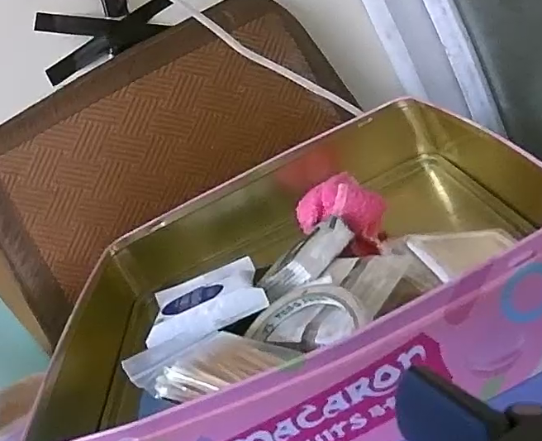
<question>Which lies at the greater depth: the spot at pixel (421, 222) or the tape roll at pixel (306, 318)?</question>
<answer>the spot at pixel (421, 222)</answer>
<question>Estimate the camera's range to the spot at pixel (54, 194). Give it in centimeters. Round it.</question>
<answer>52 cm</answer>
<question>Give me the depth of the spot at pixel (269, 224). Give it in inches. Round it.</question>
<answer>21 in</answer>
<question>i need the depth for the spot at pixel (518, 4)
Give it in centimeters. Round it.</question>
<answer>50 cm</answer>
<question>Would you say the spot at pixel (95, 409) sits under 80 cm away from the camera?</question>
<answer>yes</answer>
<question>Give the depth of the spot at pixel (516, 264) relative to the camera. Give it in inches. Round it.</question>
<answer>9 in</answer>
